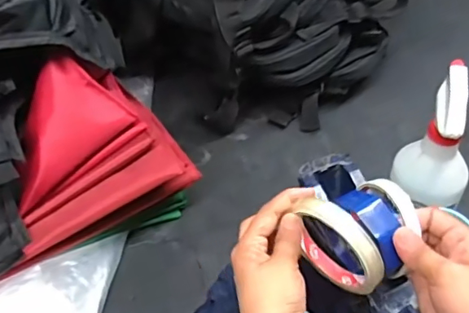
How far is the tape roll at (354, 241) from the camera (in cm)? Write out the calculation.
Edges: (295, 205), (376, 285)
Real size: about 9.0 cm
Size in the image = sqrt((376 - 295)^2 + (285 - 205)^2) = 114 px
Focal length: about 520 px
Distance = focal length * real size / size in the image = 520 * 9.0 / 114 = 41.1 cm
